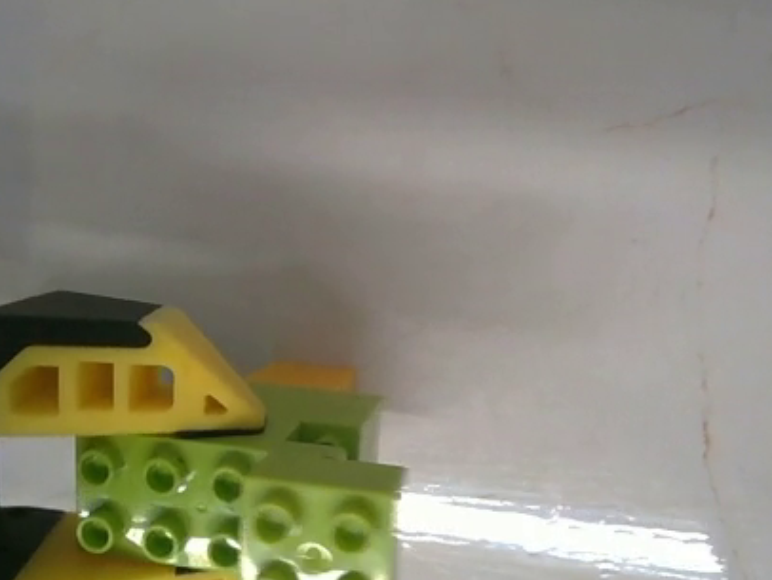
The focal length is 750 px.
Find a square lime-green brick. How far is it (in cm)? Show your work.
Position in the image: (318, 558)
Opposite edges: (244, 531), (395, 548)
Apparent size = sqrt((395 - 244)**2 + (548 - 531)**2) = 152 px
Real size ~ 3.1 cm
Distance = focal length * real size / apparent size = 750 * 3.1 / 152 = 15.3 cm
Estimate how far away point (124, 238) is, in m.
0.277
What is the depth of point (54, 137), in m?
0.274
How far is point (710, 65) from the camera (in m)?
0.238
